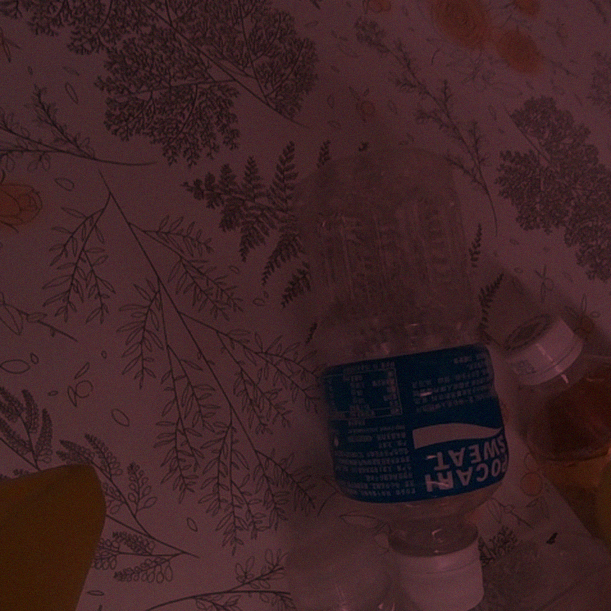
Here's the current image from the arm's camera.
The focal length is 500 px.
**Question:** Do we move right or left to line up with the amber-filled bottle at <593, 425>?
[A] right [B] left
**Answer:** A

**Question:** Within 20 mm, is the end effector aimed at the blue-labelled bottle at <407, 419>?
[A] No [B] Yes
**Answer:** A

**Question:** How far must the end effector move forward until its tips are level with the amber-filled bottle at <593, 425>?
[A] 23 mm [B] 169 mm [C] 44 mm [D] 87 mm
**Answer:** D

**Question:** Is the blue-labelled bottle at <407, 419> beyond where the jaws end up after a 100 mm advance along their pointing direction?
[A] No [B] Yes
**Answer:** A

